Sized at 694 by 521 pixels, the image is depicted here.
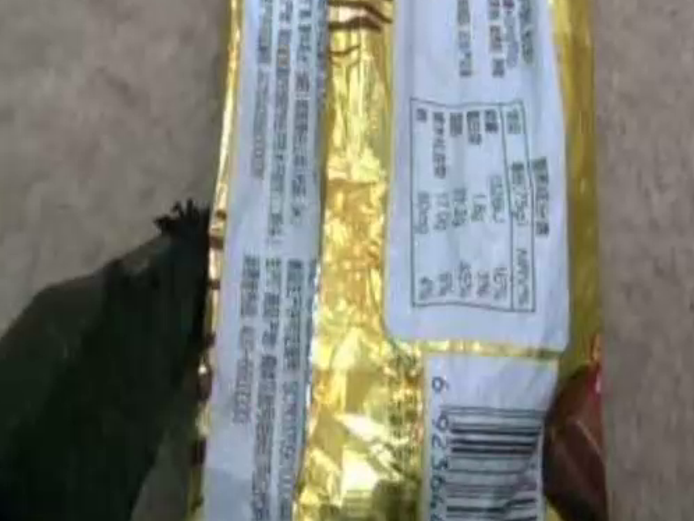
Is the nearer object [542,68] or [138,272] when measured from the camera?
[138,272]

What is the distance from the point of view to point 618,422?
118 millimetres

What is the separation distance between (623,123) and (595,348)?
4.0 cm

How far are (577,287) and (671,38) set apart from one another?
0.056 m

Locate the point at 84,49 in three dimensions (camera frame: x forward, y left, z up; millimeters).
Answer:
(129, 46, 28)

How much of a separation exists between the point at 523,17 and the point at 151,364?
0.082 m

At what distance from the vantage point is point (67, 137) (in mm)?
125

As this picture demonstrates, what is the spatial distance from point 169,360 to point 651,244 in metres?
0.090

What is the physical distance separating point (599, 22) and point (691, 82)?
23 millimetres

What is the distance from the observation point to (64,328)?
0.292ft

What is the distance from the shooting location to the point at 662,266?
0.127 meters

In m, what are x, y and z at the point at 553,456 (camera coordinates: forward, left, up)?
(0.112, -0.035, -0.025)

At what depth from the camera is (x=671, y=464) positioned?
117 millimetres

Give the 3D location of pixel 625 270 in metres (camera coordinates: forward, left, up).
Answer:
(0.125, -0.054, -0.002)

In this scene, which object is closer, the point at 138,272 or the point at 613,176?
the point at 138,272

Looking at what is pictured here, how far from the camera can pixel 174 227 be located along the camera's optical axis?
0.393ft

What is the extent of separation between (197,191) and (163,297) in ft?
0.071

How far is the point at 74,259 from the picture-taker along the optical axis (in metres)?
0.120

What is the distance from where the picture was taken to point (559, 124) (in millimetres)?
123

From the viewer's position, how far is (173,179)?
0.127 metres
